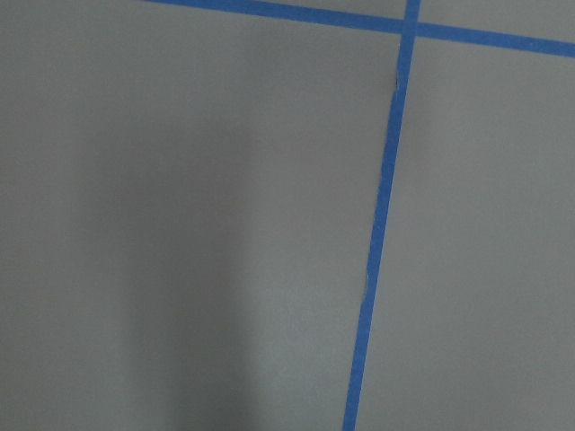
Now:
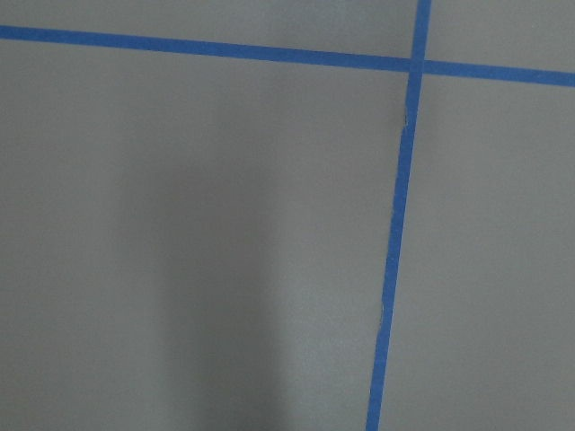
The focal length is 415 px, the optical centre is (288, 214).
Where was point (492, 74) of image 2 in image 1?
[485, 40]
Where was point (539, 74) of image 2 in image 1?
[532, 41]
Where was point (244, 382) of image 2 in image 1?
[224, 353]
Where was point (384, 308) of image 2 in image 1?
[369, 278]
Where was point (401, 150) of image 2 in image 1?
[390, 115]
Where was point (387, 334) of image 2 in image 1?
[371, 304]
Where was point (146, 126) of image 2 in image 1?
[124, 81]
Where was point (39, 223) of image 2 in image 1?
[6, 182]
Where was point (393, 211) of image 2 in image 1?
[381, 178]
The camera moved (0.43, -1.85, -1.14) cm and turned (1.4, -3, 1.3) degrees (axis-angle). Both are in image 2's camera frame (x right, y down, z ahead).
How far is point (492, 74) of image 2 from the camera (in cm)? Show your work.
Match in image 1: (485, 40)
Lens distortion: small
Corrected for the turn = (485, 40) rotated by (-1.4, 3, -1.3) degrees = (506, 43)
Parallax in y = 43 - 74 = -31 px
Pixels from centre = 43 - 214 = -171 px
Depth = (focal length * move down - pixels from centre * move ahead) / parallax = (415 * (-1.85) - (-171) * (-1.14)) / (-31) = (-767.75 - 194.94) / (-31) = -962.69 / (-31) = 31.1 cm
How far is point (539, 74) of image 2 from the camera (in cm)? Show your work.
Match in image 1: (532, 41)
Lens distortion: small
Corrected for the turn = (532, 41) rotated by (-1.4, 3, -1.3) degrees = (555, 42)
Parallax in y = 42 - 74 = -32 px
Pixels from centre = 42 - 214 = -172 px
Depth = (focal length * move down - pixels from centre * move ahead) / parallax = (415 * (-1.85) - (-172) * (-1.14)) / (-32) = (-767.75 - 196.08) / (-32) = -963.83 / (-32) = 30.1 cm
